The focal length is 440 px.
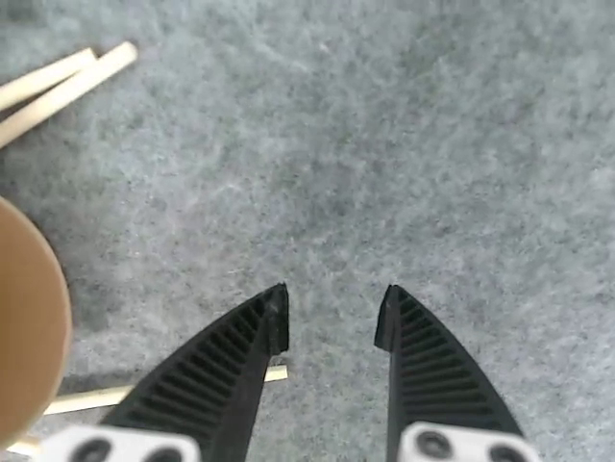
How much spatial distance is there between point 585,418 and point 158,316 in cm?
16.1

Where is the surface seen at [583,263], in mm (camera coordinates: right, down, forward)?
(94, 12, 146)

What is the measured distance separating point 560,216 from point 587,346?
5.0 cm

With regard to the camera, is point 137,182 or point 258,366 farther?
point 137,182

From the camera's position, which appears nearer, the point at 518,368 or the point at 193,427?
the point at 193,427

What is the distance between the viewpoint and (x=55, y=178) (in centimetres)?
14.2

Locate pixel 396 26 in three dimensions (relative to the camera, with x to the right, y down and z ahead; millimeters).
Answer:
(27, -59, 128)

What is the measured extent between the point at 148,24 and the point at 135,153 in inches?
1.52

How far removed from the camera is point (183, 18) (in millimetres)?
128

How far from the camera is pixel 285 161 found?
0.455ft

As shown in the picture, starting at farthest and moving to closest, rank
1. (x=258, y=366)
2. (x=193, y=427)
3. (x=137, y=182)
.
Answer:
(x=137, y=182), (x=258, y=366), (x=193, y=427)

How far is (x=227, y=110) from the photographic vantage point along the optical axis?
0.135 m

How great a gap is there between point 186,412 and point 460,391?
55 millimetres

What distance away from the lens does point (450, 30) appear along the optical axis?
128 mm

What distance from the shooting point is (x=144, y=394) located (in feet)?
0.284

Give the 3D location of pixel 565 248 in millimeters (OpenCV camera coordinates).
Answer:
(87, 7, 145)

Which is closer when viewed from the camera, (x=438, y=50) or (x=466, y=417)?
(x=466, y=417)

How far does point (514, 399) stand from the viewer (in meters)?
0.160

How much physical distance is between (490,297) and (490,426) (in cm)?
7.7

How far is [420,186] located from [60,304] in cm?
12.6

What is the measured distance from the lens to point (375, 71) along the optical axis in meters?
0.131

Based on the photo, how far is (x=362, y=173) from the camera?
5.48 inches

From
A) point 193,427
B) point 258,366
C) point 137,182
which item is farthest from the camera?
point 137,182
